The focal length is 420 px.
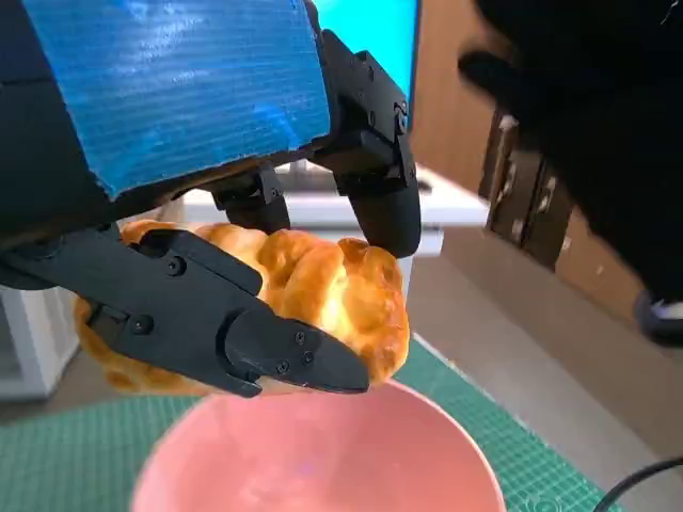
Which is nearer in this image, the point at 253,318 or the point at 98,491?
the point at 253,318

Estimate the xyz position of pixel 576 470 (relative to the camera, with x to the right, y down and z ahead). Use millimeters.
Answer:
(213, 191, 373)

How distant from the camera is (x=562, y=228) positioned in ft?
8.98

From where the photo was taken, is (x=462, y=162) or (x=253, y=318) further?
(x=462, y=162)

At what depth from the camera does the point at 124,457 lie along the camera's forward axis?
1.152ft

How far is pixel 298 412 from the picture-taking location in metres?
0.31

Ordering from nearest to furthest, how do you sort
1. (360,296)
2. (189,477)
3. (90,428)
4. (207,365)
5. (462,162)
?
(207,365), (360,296), (189,477), (90,428), (462,162)

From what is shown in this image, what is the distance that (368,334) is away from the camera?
140 mm

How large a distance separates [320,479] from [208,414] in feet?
0.33

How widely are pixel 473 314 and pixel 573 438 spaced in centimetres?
86.8

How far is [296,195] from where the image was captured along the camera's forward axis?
1058 mm

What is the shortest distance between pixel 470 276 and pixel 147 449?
256.9cm

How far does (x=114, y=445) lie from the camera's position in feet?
1.19

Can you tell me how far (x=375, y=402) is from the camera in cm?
30.8

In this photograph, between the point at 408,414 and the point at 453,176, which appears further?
the point at 453,176

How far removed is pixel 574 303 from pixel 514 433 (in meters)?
2.39

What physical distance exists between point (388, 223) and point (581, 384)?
1974mm

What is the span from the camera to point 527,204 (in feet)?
10.09

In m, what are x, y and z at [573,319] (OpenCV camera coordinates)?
(1.280, 0.333, 2.278)

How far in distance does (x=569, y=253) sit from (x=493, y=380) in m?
1.36

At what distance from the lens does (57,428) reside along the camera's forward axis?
37.4 cm

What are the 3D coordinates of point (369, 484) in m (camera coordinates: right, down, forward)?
(0.021, 0.162, 0.299)

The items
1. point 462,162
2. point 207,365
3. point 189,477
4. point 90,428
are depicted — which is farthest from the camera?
point 462,162
